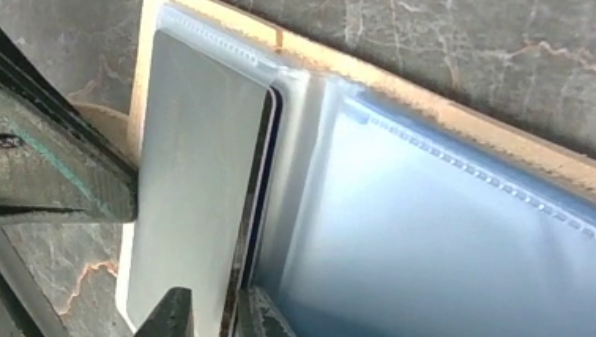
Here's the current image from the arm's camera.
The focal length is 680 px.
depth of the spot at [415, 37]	12 cm
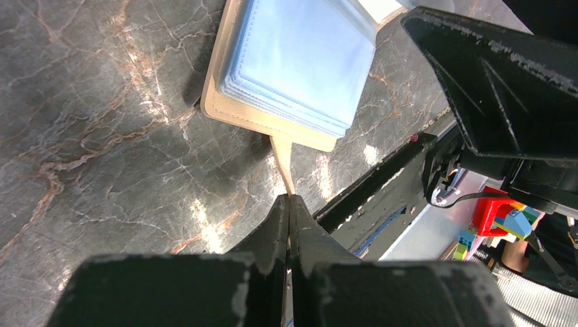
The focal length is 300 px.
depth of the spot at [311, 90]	15 cm
